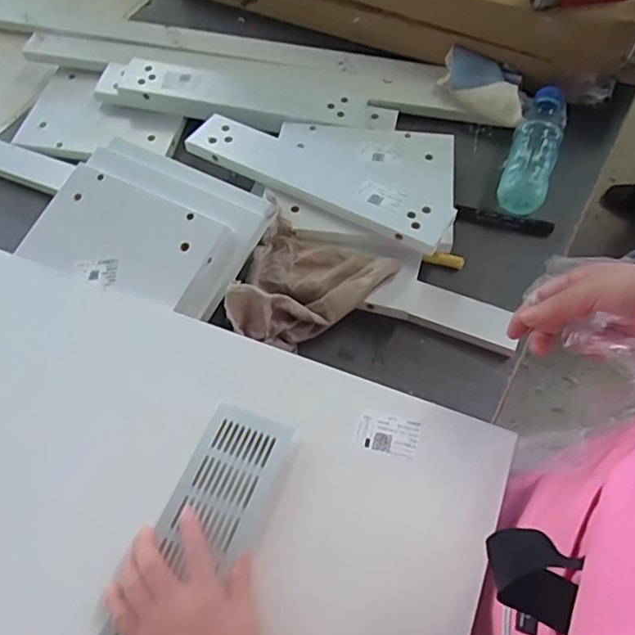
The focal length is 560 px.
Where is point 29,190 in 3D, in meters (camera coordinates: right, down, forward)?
(-0.411, -0.181, 0.792)

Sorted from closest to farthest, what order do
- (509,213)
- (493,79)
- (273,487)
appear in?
(273,487) → (509,213) → (493,79)

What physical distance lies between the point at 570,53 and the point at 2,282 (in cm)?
78.3

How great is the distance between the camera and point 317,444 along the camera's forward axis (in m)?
0.504

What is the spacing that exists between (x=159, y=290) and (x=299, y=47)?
0.502 m

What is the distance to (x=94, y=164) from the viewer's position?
0.707 m

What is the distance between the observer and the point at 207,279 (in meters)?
0.613

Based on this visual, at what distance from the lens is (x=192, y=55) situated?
2.810ft

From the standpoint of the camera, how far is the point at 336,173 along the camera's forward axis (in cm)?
72.9

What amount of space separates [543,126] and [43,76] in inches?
29.88

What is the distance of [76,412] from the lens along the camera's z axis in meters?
0.583

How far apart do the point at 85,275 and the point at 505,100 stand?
2.015 feet

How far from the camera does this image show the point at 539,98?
77.8 centimetres

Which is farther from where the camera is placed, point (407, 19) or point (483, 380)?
point (407, 19)

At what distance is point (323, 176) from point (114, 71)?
0.394 meters

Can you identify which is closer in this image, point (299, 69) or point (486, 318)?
point (486, 318)

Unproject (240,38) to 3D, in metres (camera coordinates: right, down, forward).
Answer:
(-0.126, -0.454, 0.910)

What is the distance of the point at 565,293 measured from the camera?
440 millimetres

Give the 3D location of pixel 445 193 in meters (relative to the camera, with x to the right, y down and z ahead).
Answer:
(0.163, -0.158, 0.717)

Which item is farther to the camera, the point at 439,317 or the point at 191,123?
the point at 191,123

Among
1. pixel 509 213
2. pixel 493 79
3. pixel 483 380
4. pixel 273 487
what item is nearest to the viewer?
pixel 273 487

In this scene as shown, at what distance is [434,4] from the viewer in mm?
818

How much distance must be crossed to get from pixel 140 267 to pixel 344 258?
0.238 meters
